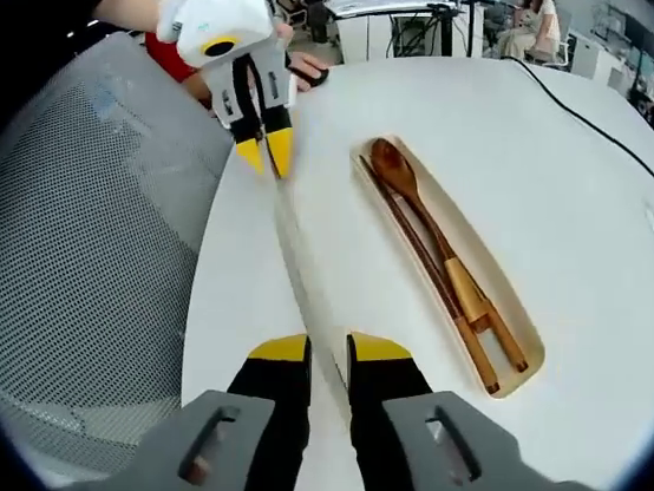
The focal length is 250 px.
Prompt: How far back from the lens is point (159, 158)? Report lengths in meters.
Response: The camera is 0.223 meters from point (159, 158).

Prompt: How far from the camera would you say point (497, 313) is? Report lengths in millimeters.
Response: 136 millimeters.

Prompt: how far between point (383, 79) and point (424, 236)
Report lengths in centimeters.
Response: About 30.6 centimeters, straight-line.

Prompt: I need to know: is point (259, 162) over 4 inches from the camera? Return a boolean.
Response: True

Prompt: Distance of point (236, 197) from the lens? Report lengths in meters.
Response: It's roughly 0.253 meters from the lens.

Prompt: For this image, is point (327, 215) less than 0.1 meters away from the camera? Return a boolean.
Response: False

